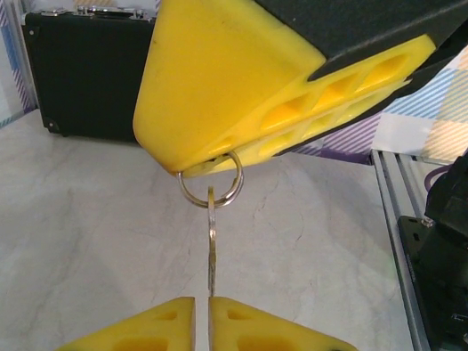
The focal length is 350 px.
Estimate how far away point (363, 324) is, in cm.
35.4
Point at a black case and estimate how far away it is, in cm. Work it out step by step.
Location: (86, 56)
Endpoints: (78, 136), (90, 9)
Apparent span = √((90 − 78)² + (136 − 9)²) = 128 px
True span ≈ 21.6 cm
Distance from the camera = focal length × true span ÷ apparent span = 350 × 21.6 ÷ 128 = 59.1 cm
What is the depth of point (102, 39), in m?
0.533
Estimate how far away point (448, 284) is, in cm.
37.7
